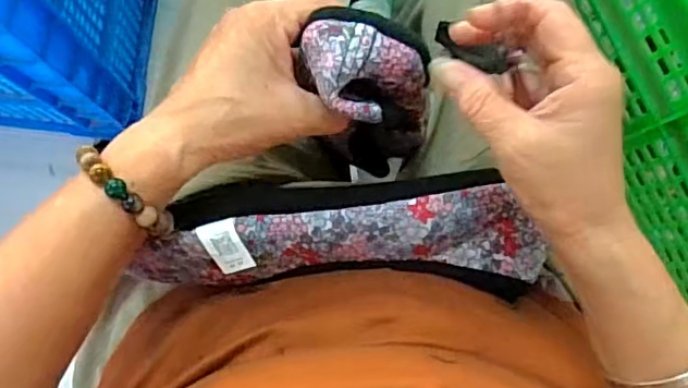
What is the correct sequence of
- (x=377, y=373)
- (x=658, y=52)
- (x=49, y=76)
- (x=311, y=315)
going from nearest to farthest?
(x=377, y=373)
(x=311, y=315)
(x=658, y=52)
(x=49, y=76)

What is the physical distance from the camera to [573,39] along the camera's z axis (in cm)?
28.4

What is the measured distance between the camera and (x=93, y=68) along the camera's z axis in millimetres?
709

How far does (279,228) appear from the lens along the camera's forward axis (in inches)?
13.78

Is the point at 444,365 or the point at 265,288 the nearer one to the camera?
the point at 444,365

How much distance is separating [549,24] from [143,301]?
12.12 inches

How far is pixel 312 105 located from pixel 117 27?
21.21 inches

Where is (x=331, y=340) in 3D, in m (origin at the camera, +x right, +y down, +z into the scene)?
(-0.007, 0.076, 0.334)

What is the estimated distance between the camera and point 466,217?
1.200 feet

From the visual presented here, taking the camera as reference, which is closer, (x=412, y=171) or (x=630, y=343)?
(x=630, y=343)

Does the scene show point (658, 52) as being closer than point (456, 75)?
No

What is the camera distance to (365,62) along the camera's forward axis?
296mm

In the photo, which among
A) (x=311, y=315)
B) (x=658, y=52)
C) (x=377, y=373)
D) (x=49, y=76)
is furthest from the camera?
(x=49, y=76)

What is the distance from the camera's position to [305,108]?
12.59 inches

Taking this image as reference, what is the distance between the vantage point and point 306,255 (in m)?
0.366

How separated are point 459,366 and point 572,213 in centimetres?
8.7

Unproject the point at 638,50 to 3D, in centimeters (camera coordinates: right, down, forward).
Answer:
(20.7, -10.1, 45.2)

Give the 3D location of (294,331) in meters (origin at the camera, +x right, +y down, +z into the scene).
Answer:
(-0.027, 0.074, 0.346)

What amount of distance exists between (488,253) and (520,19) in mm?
145

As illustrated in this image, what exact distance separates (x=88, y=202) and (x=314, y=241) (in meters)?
0.120

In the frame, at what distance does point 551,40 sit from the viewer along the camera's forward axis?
28.9 centimetres

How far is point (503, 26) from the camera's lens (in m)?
0.304

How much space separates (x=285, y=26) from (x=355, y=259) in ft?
0.453
